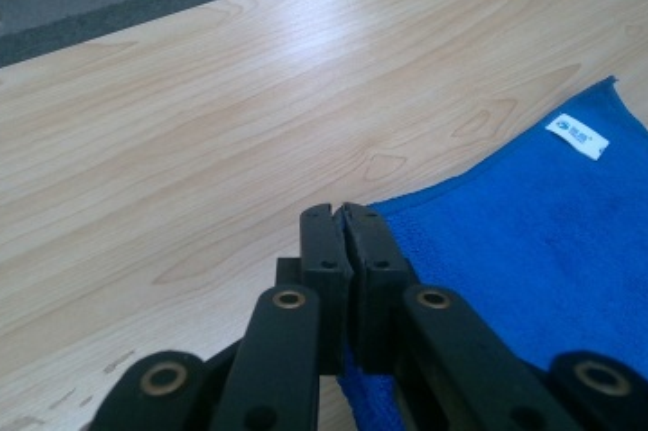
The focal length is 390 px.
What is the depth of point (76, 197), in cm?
20.9
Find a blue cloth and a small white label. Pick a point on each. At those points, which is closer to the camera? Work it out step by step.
Blue cloth: at (546, 260), depth: about 20.6 cm
Small white label: at (576, 137), depth: about 24.7 cm
Comparison: 20.6 < 24.7
Closer to the camera: blue cloth
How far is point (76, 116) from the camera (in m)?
0.23
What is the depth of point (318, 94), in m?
0.26
